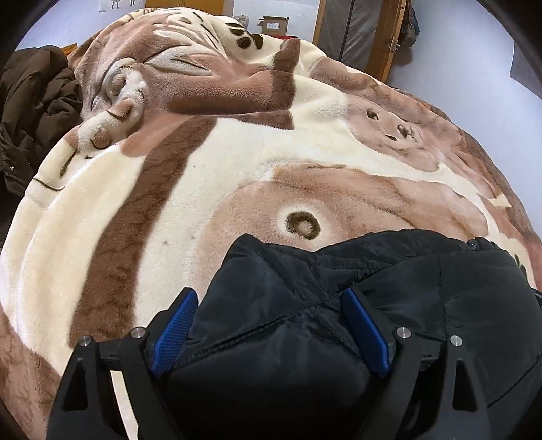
Locate a plush bed blanket with one point.
(236, 162)
What's the range from the camera to the black padded jacket at (389, 298)? A rough figure will do. Spell it out.
twelve centimetres
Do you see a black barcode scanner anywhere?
no
